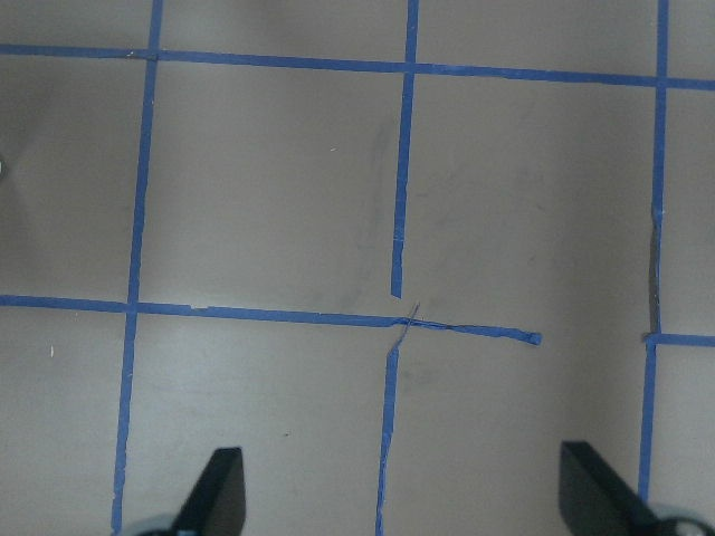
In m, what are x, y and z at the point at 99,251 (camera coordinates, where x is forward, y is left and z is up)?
(0.483, 0.241, 0.017)

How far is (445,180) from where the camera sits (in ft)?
1.585

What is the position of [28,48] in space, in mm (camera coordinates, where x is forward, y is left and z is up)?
(488, 313, 210)

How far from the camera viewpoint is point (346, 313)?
48.1 centimetres

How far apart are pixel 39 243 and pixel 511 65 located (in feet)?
1.547

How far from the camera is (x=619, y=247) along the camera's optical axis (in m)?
0.481

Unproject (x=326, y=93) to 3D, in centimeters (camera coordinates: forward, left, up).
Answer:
(48.5, 3.0, 16.5)

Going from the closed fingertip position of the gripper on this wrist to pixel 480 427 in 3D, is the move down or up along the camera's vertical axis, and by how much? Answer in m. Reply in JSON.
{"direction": "down", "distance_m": 0.087}

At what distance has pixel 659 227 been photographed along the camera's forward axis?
48.1 cm

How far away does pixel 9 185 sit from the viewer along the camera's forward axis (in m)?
0.485

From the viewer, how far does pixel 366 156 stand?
484 millimetres

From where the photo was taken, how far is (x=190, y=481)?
1.570ft

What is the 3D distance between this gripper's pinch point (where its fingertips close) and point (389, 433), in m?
0.332

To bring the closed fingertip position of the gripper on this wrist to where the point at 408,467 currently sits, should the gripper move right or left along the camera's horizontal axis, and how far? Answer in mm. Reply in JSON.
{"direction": "right", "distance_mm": 33}

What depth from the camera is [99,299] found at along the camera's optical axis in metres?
0.482

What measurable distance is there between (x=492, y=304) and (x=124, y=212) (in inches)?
13.87

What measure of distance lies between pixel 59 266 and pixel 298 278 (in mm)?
224

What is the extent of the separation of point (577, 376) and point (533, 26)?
33.0 centimetres

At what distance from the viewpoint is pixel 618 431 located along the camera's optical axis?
0.477m

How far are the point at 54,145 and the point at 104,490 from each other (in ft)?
1.068

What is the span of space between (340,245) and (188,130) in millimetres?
179

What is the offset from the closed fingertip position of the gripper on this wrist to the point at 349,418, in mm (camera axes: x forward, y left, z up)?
(319, 21, -79)
